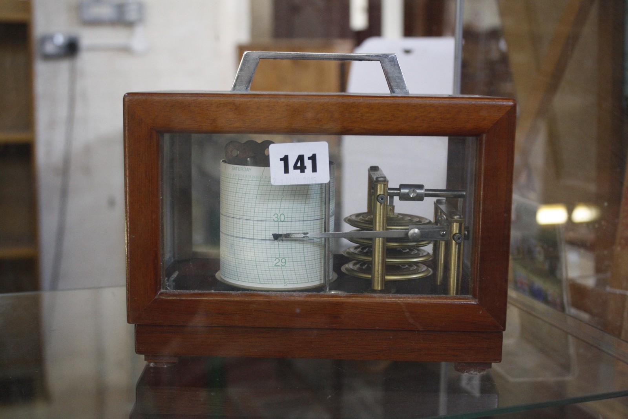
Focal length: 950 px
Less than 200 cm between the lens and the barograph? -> Yes
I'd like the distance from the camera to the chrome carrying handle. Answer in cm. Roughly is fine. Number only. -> 69
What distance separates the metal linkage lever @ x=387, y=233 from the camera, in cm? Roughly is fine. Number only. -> 67
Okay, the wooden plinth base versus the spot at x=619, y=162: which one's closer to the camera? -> wooden plinth base
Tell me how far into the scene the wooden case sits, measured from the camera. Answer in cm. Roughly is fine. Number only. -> 67
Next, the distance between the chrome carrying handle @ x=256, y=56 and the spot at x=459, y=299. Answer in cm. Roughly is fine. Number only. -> 23
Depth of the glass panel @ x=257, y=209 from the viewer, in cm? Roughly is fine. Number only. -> 68
